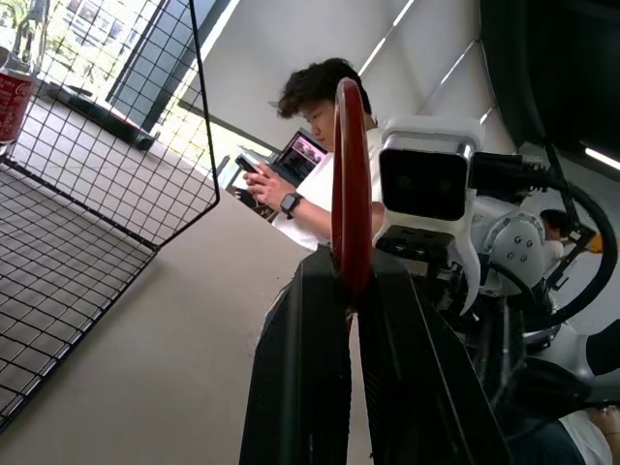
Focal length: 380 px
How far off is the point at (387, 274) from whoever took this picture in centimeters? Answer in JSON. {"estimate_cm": 7.5}
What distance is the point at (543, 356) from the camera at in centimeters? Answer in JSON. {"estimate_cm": 30.0}
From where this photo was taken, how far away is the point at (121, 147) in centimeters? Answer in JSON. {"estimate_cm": 55.2}
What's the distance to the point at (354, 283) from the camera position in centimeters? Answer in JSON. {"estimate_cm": 7.8}
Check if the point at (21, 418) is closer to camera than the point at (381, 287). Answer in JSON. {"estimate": false}
